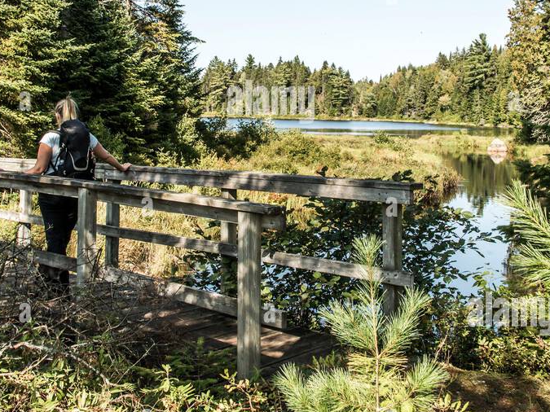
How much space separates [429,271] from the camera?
5.77m

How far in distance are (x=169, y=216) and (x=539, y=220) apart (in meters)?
11.1

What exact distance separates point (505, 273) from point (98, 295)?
8319 mm

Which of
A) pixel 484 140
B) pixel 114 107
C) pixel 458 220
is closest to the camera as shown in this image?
pixel 458 220

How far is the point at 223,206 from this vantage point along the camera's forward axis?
3792 mm

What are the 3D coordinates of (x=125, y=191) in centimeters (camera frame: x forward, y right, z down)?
(417, -111, -12)

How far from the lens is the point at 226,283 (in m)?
6.13

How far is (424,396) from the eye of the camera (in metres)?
2.06

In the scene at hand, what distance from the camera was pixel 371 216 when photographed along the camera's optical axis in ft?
19.3

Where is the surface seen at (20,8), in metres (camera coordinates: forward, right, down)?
(16.07, -7.63, -5.92)

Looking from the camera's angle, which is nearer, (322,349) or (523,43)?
(322,349)

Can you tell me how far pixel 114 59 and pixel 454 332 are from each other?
58.2 feet

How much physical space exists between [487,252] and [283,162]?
14.8 meters

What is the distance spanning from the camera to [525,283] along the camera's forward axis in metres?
1.83

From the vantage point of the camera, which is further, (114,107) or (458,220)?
(114,107)

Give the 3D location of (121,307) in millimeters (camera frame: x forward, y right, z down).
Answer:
(3993, -1069, 692)

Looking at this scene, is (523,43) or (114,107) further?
(523,43)

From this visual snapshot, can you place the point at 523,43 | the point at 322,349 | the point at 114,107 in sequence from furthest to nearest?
the point at 523,43
the point at 114,107
the point at 322,349

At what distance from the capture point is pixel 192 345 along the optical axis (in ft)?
14.8

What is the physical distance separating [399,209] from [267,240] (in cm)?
256

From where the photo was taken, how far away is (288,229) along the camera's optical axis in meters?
6.05

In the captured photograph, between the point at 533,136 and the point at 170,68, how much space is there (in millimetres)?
19357

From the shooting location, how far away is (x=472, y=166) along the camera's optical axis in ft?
110
